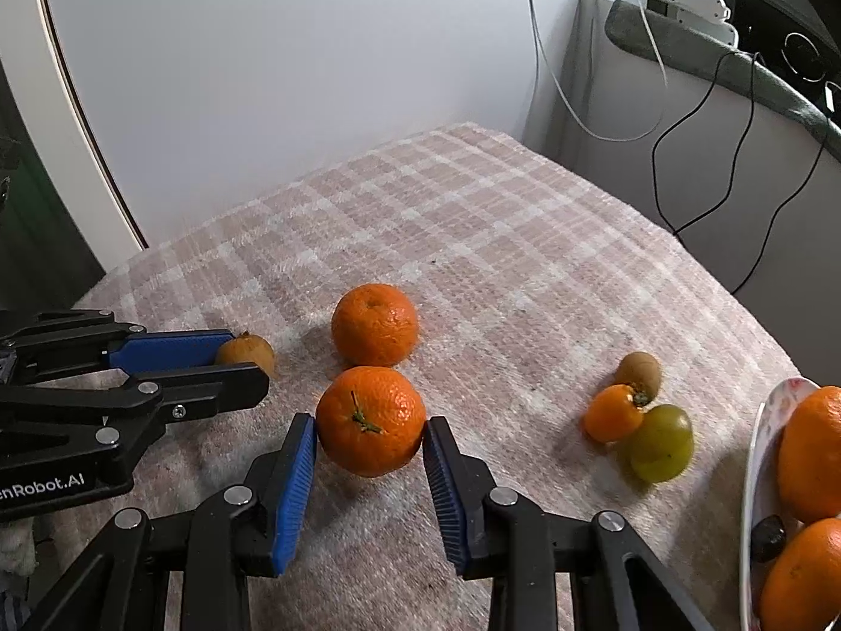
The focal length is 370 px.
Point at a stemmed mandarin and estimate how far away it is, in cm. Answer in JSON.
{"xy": [371, 421], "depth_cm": 10.9}
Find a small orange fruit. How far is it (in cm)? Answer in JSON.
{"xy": [612, 412], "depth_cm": 12.7}
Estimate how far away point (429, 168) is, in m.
0.287
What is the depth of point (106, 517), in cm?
13.2
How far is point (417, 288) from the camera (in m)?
0.203
